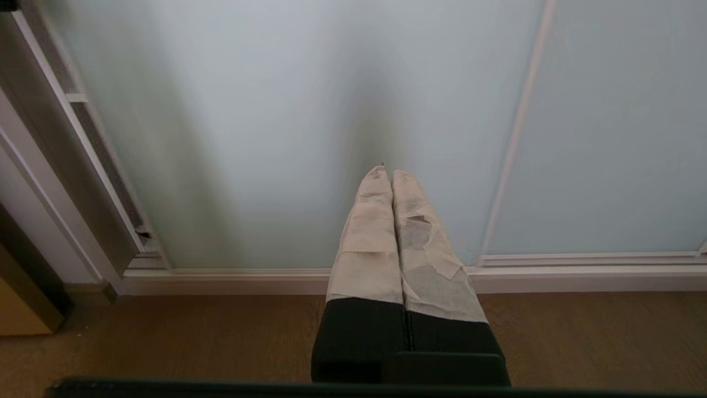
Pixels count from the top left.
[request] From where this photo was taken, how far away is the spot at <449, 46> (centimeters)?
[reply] Around 60.6 centimeters.
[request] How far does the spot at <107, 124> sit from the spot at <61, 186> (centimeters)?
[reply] Around 19.6 centimeters.
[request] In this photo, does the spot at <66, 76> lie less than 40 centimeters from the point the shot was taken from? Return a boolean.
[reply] False
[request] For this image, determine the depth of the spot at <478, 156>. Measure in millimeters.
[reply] Around 734 millimeters.
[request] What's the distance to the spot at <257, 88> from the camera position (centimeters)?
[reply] Around 64.8 centimeters.
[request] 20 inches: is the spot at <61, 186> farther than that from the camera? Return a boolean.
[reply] True
